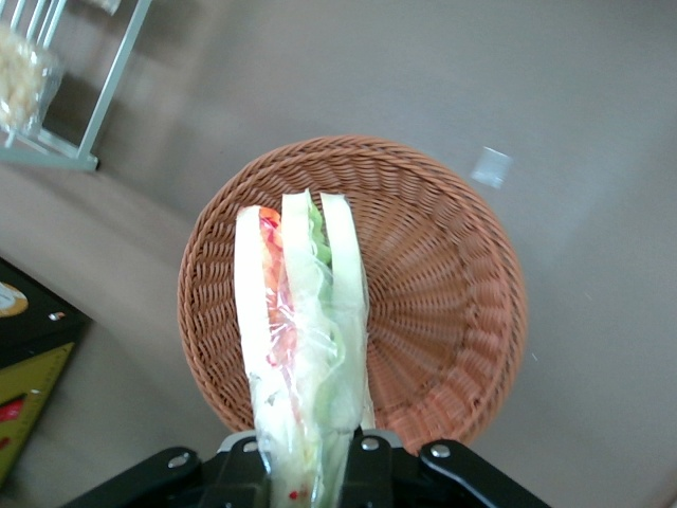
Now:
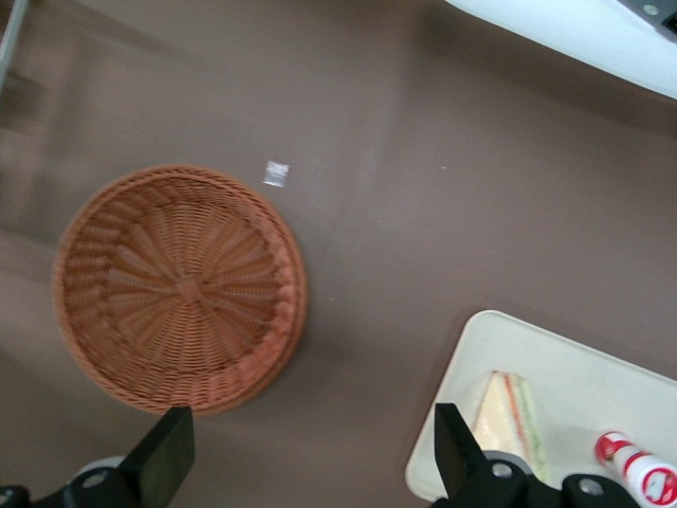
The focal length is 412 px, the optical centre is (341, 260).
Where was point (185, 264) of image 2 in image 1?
hidden
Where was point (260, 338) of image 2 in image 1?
[427, 390]
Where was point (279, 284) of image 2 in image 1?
[470, 325]
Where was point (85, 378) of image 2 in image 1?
[194, 386]
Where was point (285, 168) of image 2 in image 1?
[506, 162]
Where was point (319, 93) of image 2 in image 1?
[584, 56]
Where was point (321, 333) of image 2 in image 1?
[508, 400]
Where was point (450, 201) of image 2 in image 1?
out of view
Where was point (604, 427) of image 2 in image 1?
out of view
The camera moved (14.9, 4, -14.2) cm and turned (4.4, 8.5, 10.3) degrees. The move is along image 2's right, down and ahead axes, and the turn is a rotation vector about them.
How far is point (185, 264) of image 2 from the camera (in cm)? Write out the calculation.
Same point in image 1: hidden, so can't triangulate
Depth ≈ 52.0 cm
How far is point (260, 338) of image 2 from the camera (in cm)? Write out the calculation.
Same point in image 1: (427, 390)
Lens distortion: small
With the camera's turn undone = (427, 390) rotated by (-4.4, -8.5, -10.3) degrees = (391, 410)
Disparity in x = 391 - 260 = 131 px
Pixels from centre = 391 - 341 = 50 px
Depth = (focal length * move right - pixels from centre * move ahead) / disparity = (412 * 14.9 - 50 * (-14.2)) / 131 = (6138.8 - (-710)) / 131 = 6848.8 / 131 = 52.3 cm
